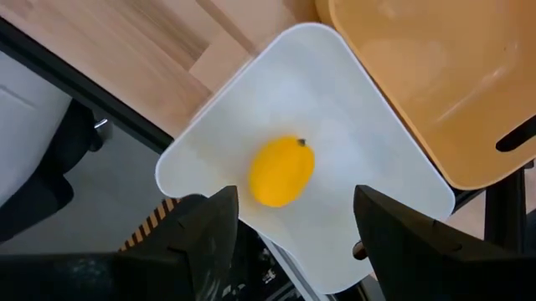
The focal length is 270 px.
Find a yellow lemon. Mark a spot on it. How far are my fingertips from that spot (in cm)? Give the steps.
Where the fingertips would meet: pixel (298, 198), depth ≈ 10.9 cm
Yellow lemon: pixel (282, 170), depth ≈ 22.4 cm
Ahead = object depth - fingertip depth = 22.4 - 10.9 = 11.5 cm
Right of the fingertips ≈ -0.2 cm
Down from the fingertips ≈ -0.3 cm
Straight-line distance = √(ahead² + right² + down²) = √(11.5² + (-0.2)² + (-0.3)²) = 11.5 cm
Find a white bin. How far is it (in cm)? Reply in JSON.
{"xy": [360, 150], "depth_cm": 26.7}
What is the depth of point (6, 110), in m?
0.361
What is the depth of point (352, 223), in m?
0.289
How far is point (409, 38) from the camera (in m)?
0.225
